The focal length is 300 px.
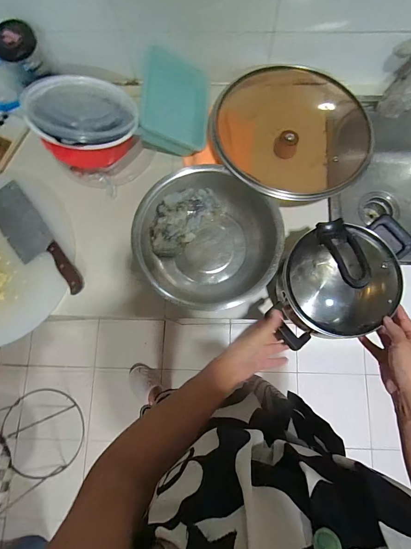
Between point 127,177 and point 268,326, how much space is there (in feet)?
1.453

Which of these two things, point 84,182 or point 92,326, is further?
point 92,326

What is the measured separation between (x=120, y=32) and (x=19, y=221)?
1.427 feet

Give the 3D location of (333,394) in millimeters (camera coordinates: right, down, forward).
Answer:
(265, 249, 604)

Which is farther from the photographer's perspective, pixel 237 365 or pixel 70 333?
pixel 70 333

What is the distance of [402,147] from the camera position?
0.790m

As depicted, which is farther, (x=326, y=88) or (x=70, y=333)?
(x=70, y=333)

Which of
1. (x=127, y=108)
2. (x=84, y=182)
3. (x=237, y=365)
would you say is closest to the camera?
(x=237, y=365)

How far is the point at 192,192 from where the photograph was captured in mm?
604

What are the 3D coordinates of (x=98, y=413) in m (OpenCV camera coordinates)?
(-0.451, 0.585, 1.256)

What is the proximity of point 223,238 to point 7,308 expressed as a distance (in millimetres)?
455

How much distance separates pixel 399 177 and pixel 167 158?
623 mm

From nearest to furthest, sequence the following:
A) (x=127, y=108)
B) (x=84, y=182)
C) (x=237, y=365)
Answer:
(x=237, y=365), (x=127, y=108), (x=84, y=182)

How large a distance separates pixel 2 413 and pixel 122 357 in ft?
1.709

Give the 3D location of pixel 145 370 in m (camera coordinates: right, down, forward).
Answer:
(-0.251, 0.403, 1.250)

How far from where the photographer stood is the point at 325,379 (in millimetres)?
618

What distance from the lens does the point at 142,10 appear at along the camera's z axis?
0.566m

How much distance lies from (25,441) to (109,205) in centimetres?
112.3

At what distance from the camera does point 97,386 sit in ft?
4.236

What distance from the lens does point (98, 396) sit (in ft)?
4.196

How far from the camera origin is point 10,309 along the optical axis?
23.68 inches

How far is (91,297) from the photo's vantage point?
621 millimetres

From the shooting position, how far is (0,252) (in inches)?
24.29
